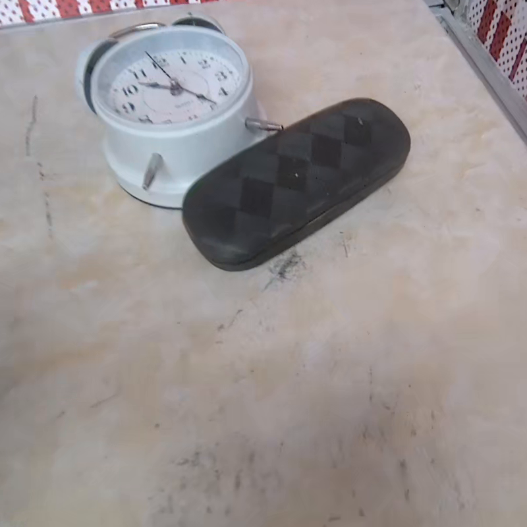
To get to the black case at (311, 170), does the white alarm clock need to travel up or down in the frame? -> down
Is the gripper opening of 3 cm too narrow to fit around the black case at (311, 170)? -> yes
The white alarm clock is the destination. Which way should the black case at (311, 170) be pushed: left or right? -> left
